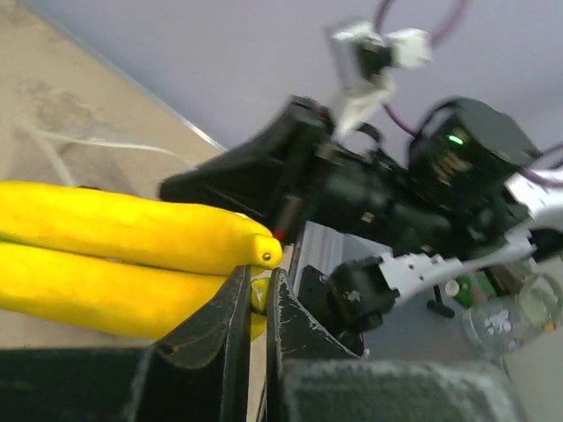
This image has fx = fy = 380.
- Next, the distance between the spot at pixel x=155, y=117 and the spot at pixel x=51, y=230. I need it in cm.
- 49.6 centimeters
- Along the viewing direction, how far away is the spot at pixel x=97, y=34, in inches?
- 26.1 inches
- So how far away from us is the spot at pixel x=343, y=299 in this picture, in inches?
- 19.1 inches
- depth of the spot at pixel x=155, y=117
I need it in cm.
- 63.1 centimeters
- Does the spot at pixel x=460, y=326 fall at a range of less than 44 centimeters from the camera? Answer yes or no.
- no
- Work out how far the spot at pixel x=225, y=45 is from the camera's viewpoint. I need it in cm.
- 63.5 centimeters
